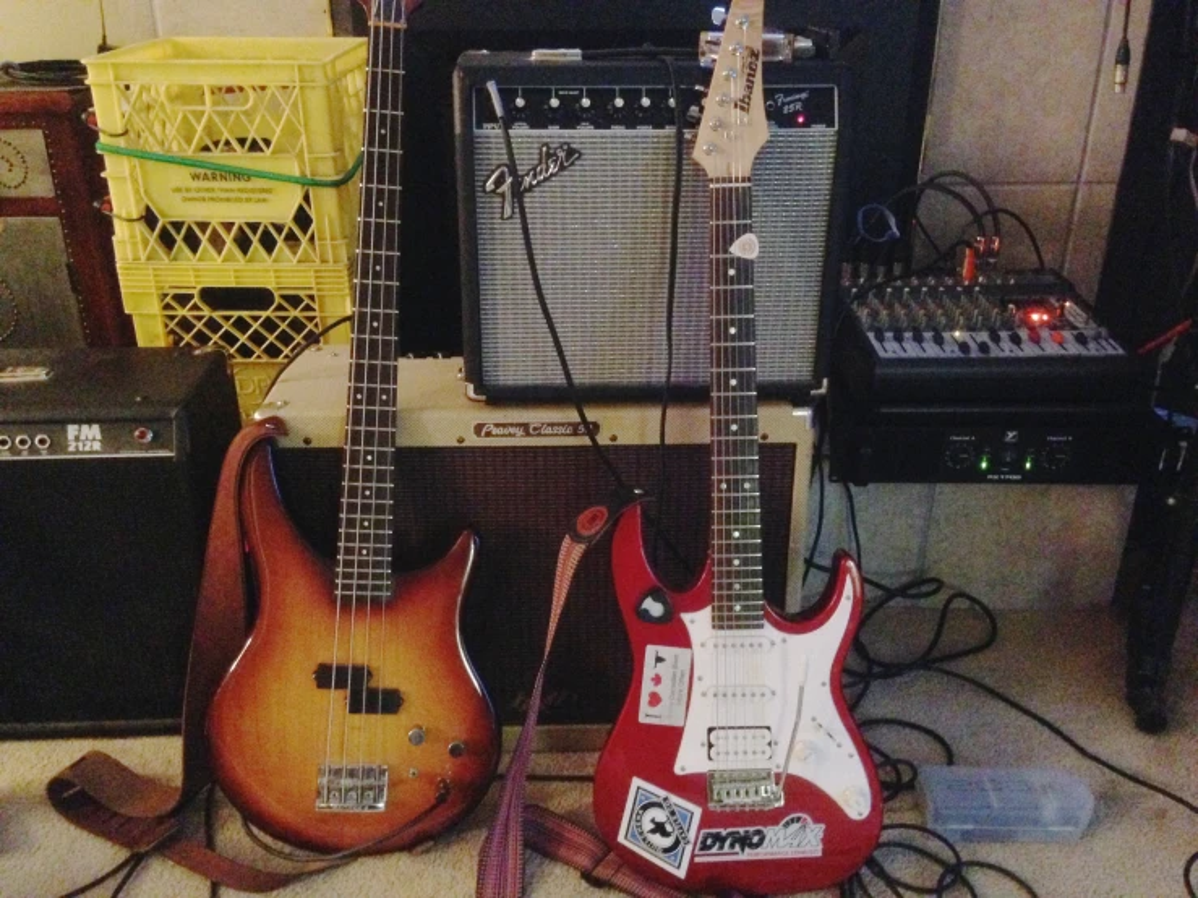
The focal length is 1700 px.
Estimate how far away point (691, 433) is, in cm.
182.4
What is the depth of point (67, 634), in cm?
189.7
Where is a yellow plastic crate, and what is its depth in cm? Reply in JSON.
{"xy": [234, 132], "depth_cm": 199.8}
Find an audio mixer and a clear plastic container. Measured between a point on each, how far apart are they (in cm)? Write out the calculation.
Audio mixer: pixel (981, 384), depth ≈ 194.3 cm
Clear plastic container: pixel (1005, 803), depth ≈ 185.0 cm
Offset across the image ≈ 45.8 cm
Depth offset = 194.3 − 185.0 = 9.3 cm
Straight-line distance = √(offset across the image² + depth offset²) = √(45.8² + 9.3²) = 46.7 cm
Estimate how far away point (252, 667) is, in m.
1.780
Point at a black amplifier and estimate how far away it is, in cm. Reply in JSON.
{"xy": [629, 224], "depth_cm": 173.6}
